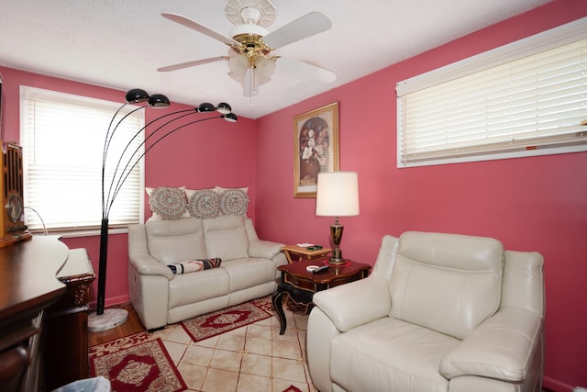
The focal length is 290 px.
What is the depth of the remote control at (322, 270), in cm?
235.9
